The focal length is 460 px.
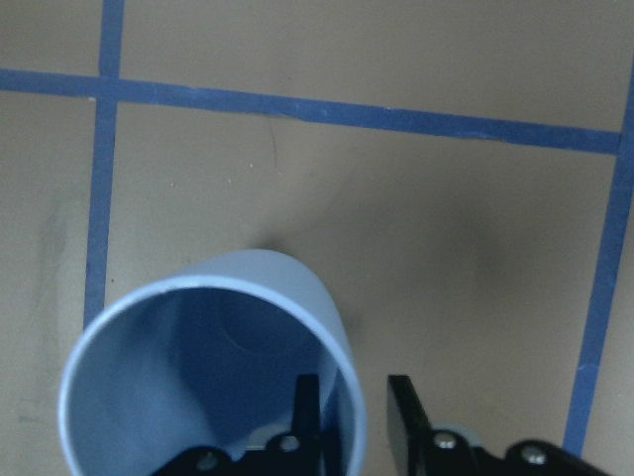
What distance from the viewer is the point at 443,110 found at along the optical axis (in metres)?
0.20

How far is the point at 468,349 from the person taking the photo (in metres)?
0.22

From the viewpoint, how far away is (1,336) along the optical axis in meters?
0.23

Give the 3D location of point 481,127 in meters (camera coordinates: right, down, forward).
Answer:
(0.072, -0.049, 0.204)

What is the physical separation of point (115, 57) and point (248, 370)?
0.511 ft

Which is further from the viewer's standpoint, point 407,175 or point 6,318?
point 6,318

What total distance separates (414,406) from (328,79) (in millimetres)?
142

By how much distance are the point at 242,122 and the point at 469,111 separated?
10.1cm

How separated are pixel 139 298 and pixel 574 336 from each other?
0.19m

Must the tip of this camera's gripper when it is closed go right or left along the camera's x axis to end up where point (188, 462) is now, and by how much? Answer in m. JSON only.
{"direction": "left", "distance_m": 0.042}

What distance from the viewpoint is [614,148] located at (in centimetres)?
20.2

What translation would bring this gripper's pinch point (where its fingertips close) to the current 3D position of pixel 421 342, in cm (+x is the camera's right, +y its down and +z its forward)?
(3.7, -0.8, 5.8)

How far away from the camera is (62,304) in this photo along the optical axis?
0.743ft

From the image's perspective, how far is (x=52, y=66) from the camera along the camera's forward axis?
0.21m

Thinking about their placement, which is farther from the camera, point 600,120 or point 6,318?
point 6,318

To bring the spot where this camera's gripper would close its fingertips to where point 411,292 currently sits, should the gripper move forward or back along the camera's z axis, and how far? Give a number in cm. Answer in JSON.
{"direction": "forward", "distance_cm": 5.5}

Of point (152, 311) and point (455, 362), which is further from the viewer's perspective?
point (455, 362)

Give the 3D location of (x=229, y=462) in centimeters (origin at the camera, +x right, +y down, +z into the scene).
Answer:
(-2.0, 5.0, 10.3)

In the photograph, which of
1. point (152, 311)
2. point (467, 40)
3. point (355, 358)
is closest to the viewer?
point (152, 311)

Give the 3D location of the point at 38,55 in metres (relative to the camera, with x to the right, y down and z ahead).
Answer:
(-0.130, -0.085, 0.212)

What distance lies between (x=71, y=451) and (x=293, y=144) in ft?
0.47

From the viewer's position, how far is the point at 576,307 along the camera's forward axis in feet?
0.69

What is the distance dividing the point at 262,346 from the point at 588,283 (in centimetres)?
15.4

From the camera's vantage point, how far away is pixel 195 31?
0.21 meters

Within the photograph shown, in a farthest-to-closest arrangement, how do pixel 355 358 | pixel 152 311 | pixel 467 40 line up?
pixel 355 358 → pixel 467 40 → pixel 152 311

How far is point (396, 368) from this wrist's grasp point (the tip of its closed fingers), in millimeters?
65

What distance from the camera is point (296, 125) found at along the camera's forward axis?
0.21 metres
